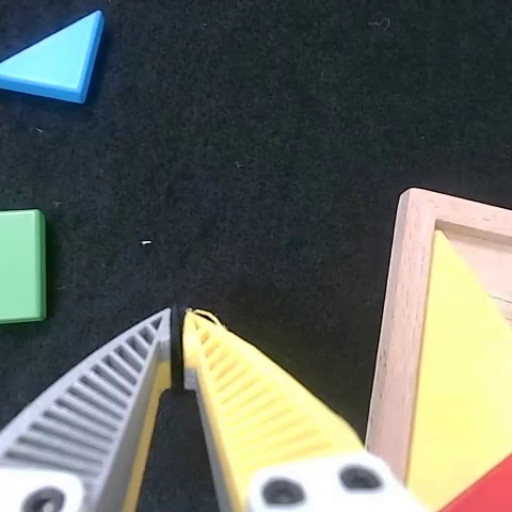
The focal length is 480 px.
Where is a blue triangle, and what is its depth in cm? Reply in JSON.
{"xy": [54, 63], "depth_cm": 17.1}
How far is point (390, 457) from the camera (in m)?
0.15
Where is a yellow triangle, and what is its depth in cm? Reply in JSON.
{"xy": [469, 364], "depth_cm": 15.9}
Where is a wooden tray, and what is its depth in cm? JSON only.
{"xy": [402, 321], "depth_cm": 16.3}
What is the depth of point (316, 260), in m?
0.17
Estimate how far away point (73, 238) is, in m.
0.16
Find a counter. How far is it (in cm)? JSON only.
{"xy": [277, 128], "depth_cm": 17.7}
